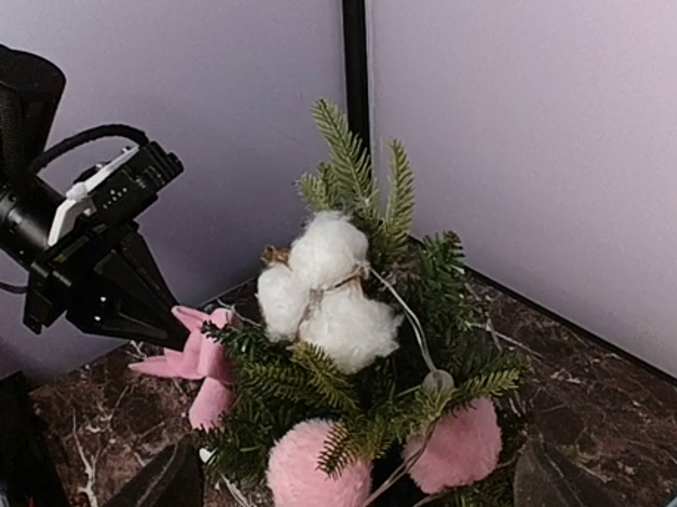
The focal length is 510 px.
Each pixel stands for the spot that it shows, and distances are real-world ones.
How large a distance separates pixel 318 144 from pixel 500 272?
401mm

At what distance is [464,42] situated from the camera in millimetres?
696

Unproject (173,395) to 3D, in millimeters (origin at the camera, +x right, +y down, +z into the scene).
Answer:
(-229, 199, 663)

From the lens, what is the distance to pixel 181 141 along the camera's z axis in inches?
28.94

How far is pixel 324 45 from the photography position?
2.736 feet

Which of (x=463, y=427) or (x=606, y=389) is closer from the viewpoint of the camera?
(x=463, y=427)

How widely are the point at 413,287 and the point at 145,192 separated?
14.5 centimetres

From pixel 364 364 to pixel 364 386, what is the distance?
0.013 meters

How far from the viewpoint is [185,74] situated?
0.690 meters

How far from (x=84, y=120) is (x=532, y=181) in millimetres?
648

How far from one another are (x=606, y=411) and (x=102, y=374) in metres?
0.715

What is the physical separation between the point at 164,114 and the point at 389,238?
21.02 inches

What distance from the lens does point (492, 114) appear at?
2.344ft

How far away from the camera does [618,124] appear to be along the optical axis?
0.564 meters

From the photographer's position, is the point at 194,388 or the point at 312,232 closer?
the point at 312,232

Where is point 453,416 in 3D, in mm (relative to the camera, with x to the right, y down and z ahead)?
(57, 82, 242)

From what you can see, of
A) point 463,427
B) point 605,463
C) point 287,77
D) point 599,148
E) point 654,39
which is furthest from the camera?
point 287,77

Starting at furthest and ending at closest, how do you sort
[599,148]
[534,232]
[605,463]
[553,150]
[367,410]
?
[534,232] → [553,150] → [599,148] → [605,463] → [367,410]

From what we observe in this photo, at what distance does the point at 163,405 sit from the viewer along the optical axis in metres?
0.649

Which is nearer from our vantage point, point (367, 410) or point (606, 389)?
point (367, 410)

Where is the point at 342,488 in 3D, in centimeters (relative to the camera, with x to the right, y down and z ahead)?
(0.1, 11.0, 21.9)

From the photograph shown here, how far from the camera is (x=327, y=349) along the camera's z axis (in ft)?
0.691

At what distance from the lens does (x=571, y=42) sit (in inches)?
22.18
